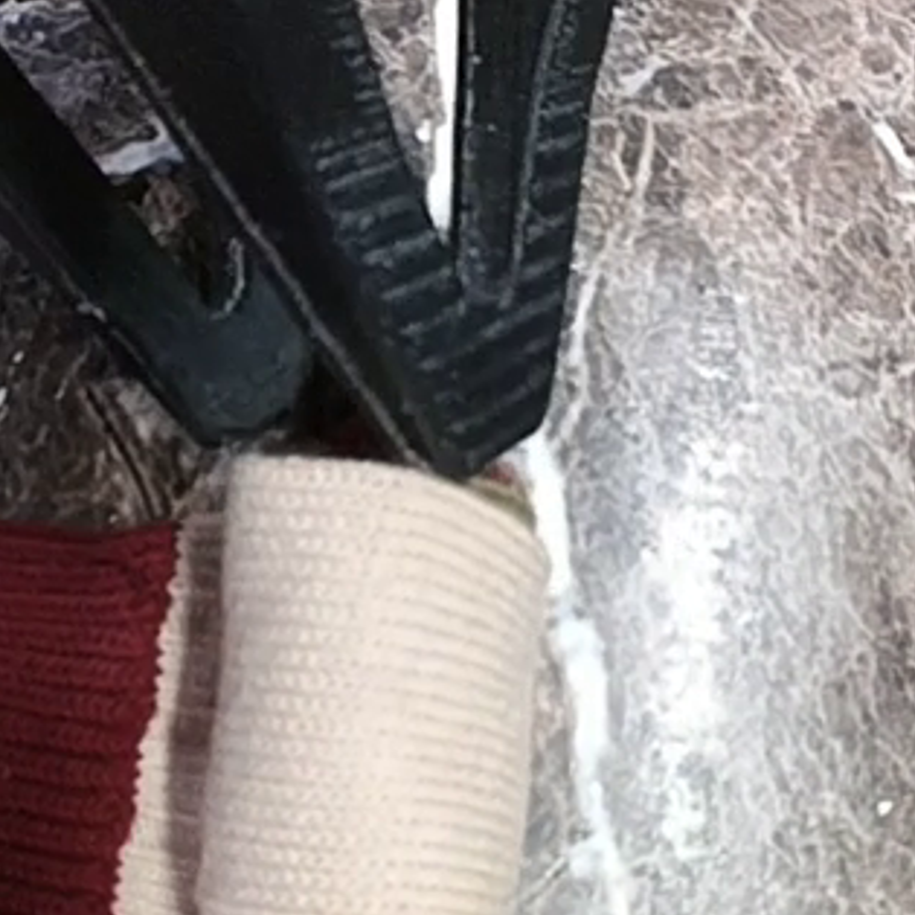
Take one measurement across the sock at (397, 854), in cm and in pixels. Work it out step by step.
Physical size ≈ 2.8 cm
Opposite edges: (205, 840), (518, 864)
Size in the image = √((518 − 205)² + (864 − 840)²) = 314 px
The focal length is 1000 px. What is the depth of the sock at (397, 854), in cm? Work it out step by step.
Distance = focal length × physical size ÷ size in the image = 1000 × 2.8 ÷ 314 = 8.9 cm
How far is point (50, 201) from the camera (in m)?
0.096
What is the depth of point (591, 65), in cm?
8.1
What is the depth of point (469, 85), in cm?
8.2
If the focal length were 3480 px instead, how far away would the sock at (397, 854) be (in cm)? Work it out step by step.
Distance = focal length × physical size ÷ size in the image = 3480 × 2.8 ÷ 314 = 31.0 cm
